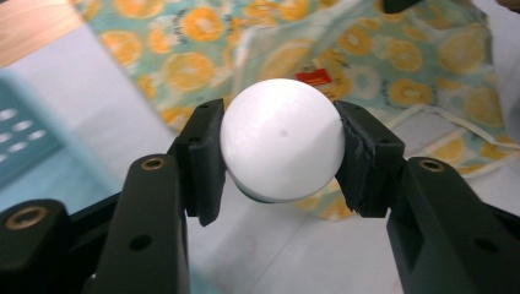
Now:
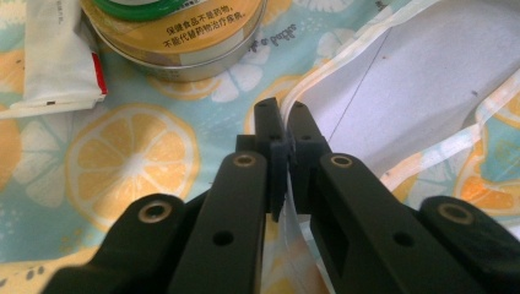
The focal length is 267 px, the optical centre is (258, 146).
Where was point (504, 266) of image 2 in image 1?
on the gripper
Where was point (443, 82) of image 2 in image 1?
[408, 137]
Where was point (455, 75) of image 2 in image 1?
[413, 135]
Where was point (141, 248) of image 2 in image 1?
on the gripper
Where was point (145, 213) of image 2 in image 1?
on the gripper
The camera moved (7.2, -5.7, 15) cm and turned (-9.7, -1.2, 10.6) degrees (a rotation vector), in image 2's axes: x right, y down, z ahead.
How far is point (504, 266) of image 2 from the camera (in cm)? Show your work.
Match in image 1: it moves with the camera, so can't triangulate
Estimated depth ≈ 3.4 cm
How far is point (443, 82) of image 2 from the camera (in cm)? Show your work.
Match in image 1: (408, 137)
Lens distortion: small
With the camera's turn undone = (408, 137) rotated by (9.7, 1.2, -10.6) degrees = (411, 61)
Shift in x = 411 - 443 = -32 px
Pixels from centre = 411 - 258 = 153 px
Depth = (focal length · move right - pixels from centre · move ahead) / shift = (267 · 7.2 - 153 · 15) / (-32) = (1922.4 - 2295) / (-32) = -372.6 / (-32) = 11.6 cm
